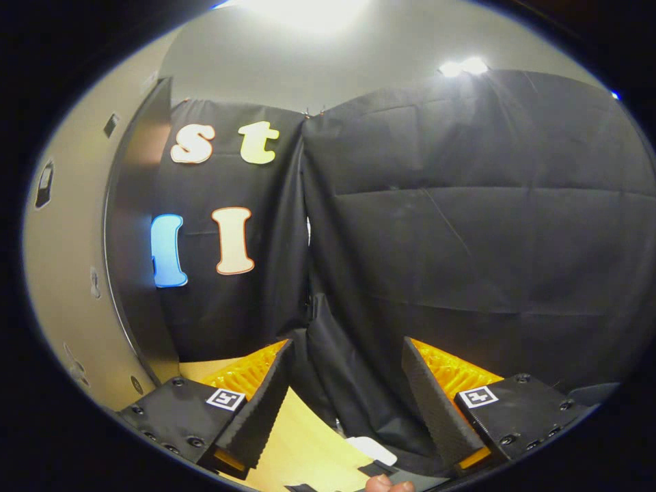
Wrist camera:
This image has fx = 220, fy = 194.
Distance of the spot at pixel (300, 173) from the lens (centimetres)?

It's about 98.7 cm away.

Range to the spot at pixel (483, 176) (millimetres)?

450 mm or so.

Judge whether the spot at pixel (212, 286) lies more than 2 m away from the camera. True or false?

False

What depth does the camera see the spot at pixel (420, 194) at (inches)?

23.3 in or so.

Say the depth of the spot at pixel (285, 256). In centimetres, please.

93.8 cm or so.

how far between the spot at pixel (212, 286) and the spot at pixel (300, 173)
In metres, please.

It's about 0.694 m.

